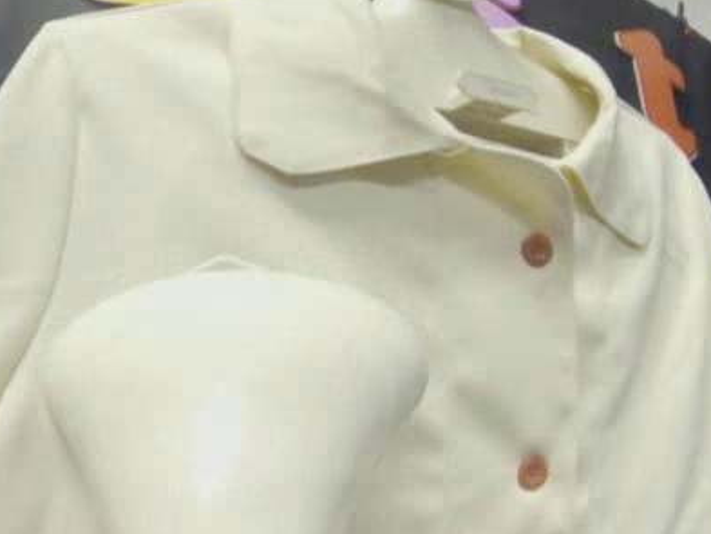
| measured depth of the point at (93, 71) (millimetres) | 196 |
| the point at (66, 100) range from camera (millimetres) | 189 |
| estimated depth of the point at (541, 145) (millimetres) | 266 |
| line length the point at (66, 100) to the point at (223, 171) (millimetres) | 66 |
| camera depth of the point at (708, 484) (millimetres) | 275 |
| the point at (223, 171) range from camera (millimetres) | 195 |
